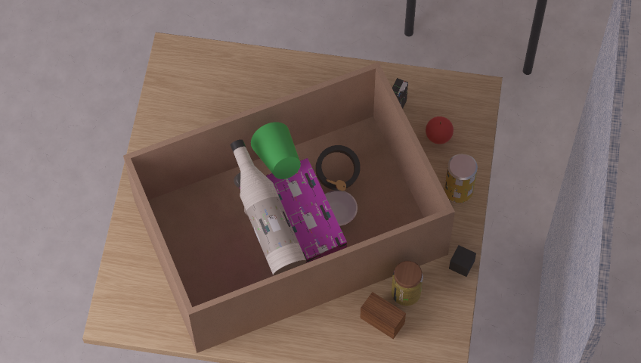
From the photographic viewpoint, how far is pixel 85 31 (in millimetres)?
4905

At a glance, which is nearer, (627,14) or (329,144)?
(627,14)

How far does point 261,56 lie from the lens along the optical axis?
12.491 ft

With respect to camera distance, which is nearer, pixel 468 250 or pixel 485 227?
pixel 468 250

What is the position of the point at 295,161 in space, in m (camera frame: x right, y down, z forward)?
(-0.053, -0.043, 3.436)

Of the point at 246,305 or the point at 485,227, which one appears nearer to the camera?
the point at 246,305

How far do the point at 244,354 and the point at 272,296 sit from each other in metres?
0.175

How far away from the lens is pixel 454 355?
3.461 m

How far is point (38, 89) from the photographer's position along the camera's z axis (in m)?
4.813

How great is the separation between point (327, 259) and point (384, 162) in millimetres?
424

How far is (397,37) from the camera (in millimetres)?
4888

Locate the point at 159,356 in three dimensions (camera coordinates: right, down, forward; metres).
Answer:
(-0.444, 0.484, 4.424)

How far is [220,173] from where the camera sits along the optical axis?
3662 mm

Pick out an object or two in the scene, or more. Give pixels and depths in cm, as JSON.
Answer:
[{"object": "can", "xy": [460, 178], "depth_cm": 352.1}]

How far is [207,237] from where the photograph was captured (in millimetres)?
3589

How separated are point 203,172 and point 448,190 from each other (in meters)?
0.555

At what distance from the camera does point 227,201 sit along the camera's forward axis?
3.630 metres

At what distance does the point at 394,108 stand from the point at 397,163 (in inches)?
8.00
